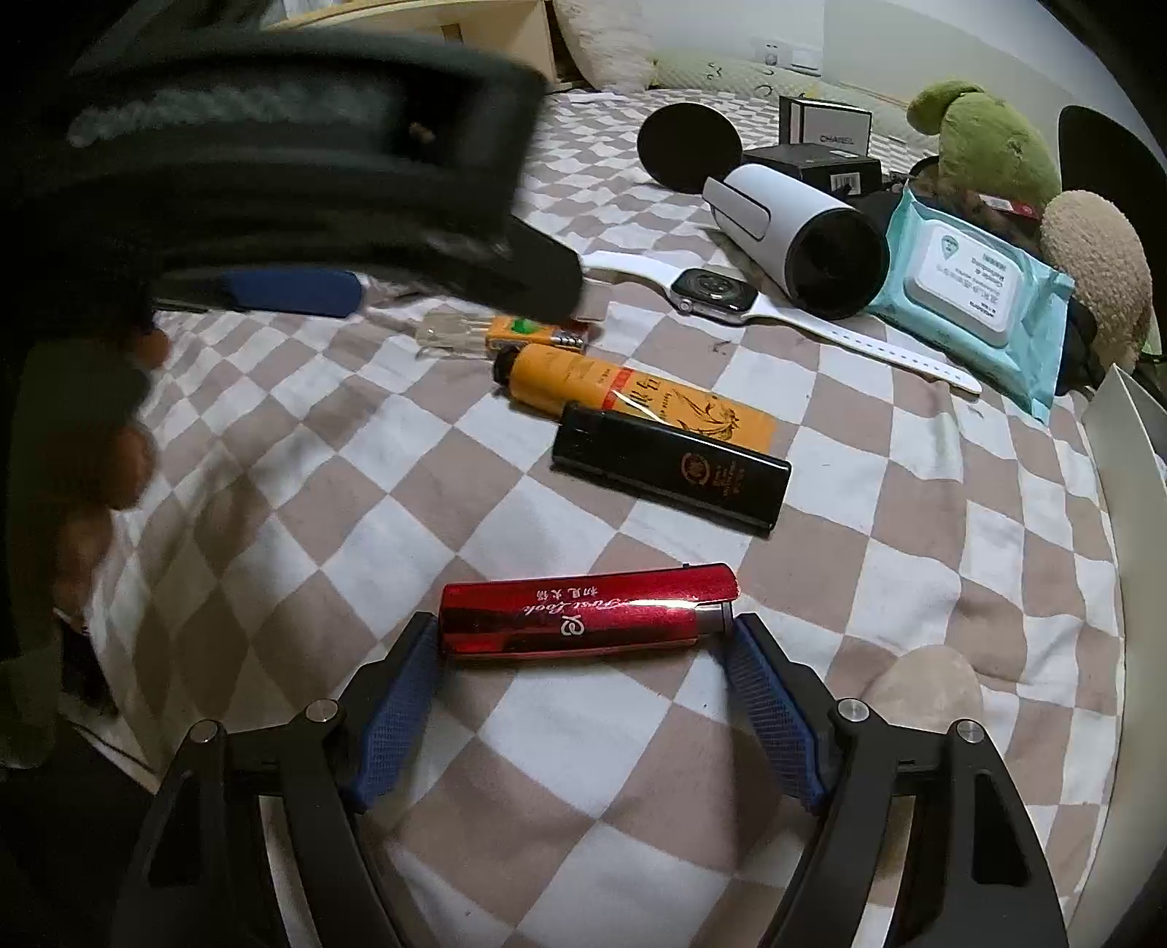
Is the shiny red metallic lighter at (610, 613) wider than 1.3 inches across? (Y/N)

N

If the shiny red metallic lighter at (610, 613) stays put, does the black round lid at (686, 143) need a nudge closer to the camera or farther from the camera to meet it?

Closer

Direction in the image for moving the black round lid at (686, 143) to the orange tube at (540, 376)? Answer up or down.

Down

